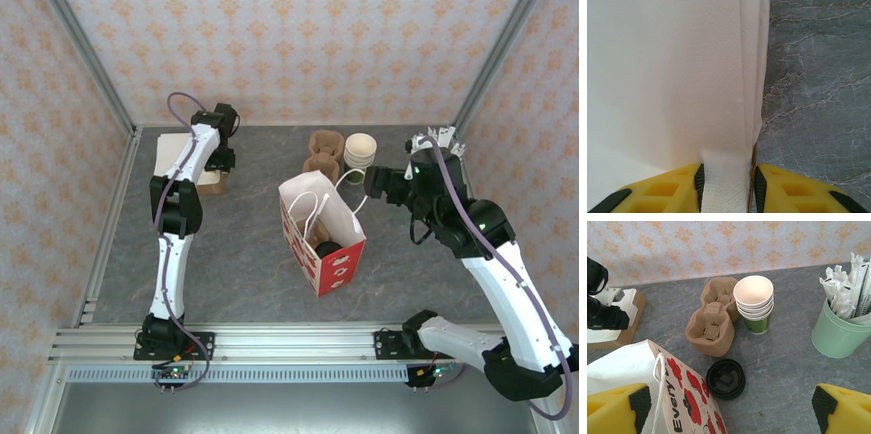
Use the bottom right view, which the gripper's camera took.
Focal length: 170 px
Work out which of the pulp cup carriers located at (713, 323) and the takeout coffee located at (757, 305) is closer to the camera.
takeout coffee

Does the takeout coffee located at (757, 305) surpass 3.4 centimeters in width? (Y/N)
Y.

